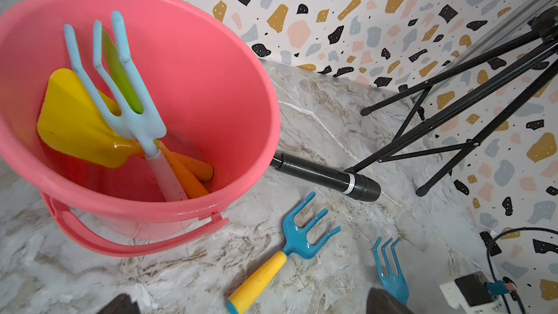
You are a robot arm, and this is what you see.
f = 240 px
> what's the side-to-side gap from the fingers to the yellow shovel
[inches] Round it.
Left 6 inches
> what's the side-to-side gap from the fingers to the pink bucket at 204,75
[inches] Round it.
Left 2 inches
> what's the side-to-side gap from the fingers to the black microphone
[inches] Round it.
Right 7 inches
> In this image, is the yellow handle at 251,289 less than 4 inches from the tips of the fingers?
No
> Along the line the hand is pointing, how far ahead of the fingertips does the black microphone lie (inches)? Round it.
Approximately 12 inches
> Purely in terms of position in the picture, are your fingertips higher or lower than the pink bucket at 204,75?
Lower
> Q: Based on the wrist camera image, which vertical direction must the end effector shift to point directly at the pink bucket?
Up
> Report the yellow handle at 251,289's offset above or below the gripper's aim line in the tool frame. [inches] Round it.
Down 7 inches
